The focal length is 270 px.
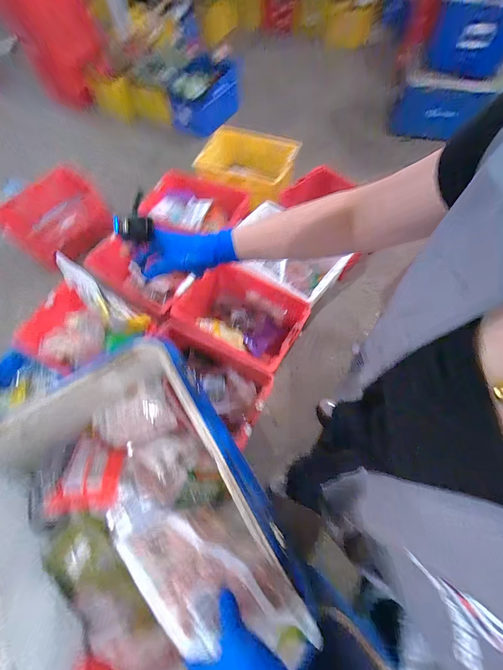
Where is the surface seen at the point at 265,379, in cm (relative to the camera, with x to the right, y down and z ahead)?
(7.2, 22.9, 139.3)

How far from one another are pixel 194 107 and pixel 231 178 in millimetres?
1099

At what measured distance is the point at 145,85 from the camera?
1.943m

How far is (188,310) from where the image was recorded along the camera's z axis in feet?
4.969

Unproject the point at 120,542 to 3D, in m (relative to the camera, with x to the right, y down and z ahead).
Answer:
(-0.247, 0.392, 0.508)

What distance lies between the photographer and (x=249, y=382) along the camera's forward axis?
137.6 centimetres

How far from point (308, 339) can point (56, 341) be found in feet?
4.424

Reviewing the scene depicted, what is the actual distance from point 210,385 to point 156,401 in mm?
624

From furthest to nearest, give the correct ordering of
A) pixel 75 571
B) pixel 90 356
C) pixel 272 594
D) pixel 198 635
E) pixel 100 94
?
pixel 100 94, pixel 90 356, pixel 75 571, pixel 272 594, pixel 198 635

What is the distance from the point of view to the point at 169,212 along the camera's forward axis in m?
1.739

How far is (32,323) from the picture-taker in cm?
141.1

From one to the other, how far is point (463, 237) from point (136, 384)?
688 millimetres

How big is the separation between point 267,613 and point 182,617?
110 millimetres

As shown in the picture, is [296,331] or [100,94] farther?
[100,94]

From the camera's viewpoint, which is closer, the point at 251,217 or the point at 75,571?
the point at 75,571

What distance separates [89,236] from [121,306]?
5.009 ft

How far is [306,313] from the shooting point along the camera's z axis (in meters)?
1.329

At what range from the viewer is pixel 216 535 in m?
0.516

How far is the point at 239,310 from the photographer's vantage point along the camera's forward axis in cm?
159.7

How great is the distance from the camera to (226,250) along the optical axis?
1.585ft

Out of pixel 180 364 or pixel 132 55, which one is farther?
pixel 132 55

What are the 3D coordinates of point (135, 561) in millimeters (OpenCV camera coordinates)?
(-195, 381, 454)

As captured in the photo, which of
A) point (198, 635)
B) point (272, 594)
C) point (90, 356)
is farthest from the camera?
point (90, 356)
